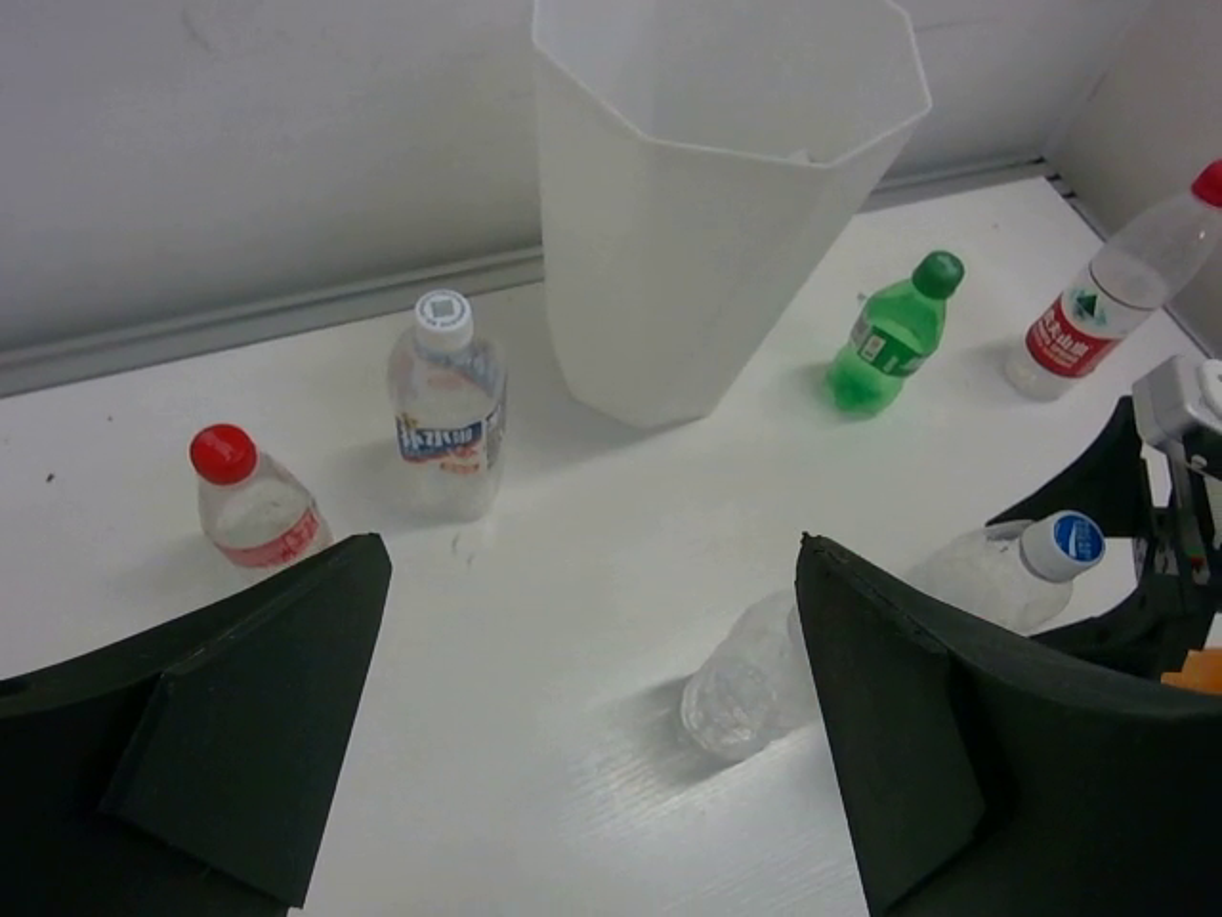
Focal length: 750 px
Question: gripper aperture needed for the green bottle at (898, 333)?
1) 3 cm 2) 6 cm 3) 2 cm
Answer: 2

Question: Which is farther from the spot the photo was taken from, the white cap at (1062, 545) or the green bottle at (898, 333)?
1) the green bottle 2) the white cap
Answer: 1

Question: the white cap at (1062, 545), width
1) 2 cm 2) 8 cm 3) 16 cm 4) 4 cm
Answer: 4

Question: Along the viewing direction, how far away is the blue-capped bottle at (1007, 572)?
1) 10 cm 2) 20 cm 3) 38 cm
Answer: 3

